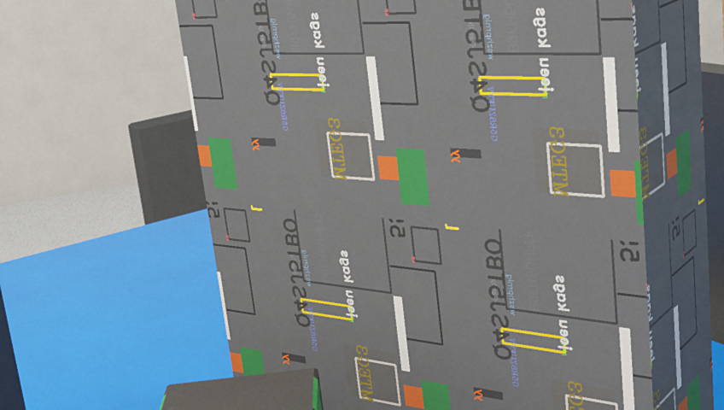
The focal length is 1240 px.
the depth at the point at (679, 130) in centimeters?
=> 41.3 cm
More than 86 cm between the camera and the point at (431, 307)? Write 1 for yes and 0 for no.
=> 0
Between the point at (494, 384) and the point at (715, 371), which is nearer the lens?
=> The point at (494, 384)
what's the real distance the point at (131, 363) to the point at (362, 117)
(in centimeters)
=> 36.1 cm
